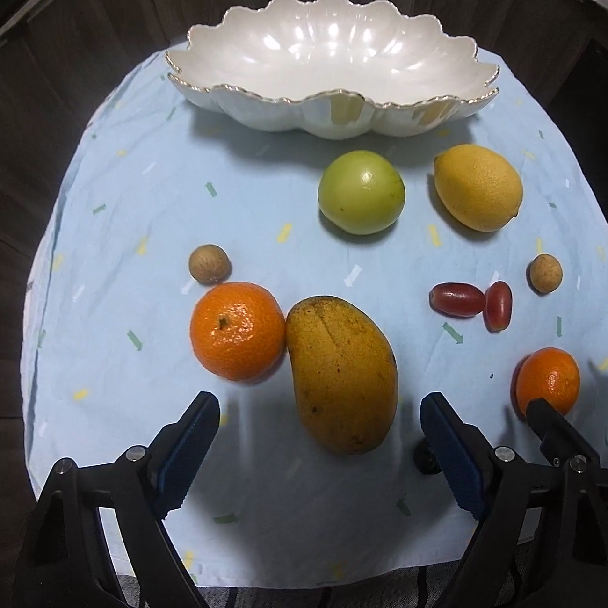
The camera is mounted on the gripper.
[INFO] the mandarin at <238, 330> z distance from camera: 12 centimeters
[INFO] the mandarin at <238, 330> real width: 4 centimeters
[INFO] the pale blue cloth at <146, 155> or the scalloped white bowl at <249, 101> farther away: the pale blue cloth
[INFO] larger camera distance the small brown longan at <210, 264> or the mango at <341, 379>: the small brown longan
